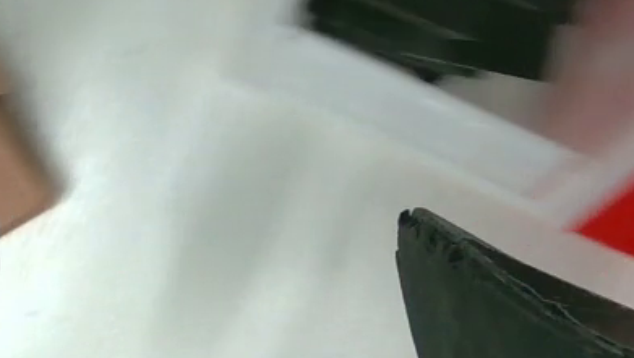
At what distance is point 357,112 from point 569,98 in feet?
0.230

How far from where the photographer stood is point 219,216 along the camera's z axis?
252 millimetres

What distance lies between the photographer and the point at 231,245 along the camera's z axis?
25.3cm

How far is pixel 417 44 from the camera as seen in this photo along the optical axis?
0.234 m

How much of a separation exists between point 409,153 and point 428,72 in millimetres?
30

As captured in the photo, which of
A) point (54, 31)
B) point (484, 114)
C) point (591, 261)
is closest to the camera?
point (484, 114)

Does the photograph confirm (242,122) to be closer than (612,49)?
No

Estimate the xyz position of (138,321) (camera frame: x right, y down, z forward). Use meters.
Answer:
(-0.065, 0.052, 0.251)

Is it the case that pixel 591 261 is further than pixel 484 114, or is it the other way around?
pixel 591 261

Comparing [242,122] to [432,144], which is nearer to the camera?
[432,144]

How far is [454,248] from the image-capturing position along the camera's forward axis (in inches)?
4.90

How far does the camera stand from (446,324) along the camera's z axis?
0.417 feet

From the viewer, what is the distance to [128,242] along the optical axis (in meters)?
0.248

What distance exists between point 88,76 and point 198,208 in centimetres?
6.2

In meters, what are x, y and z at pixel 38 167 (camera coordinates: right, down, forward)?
(-0.101, -0.004, 0.243)

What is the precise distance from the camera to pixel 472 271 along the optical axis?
0.377 ft

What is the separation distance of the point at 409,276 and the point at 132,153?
133mm

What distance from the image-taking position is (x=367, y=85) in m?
0.213

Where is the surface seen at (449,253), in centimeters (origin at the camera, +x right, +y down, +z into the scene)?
(2.2, 1.3, 12.6)

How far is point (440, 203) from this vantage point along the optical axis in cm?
26.1

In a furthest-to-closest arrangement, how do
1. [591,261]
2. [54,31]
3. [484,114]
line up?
1. [591,261]
2. [54,31]
3. [484,114]

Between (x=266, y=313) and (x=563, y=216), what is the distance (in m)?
0.103

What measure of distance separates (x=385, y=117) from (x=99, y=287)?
0.388 ft
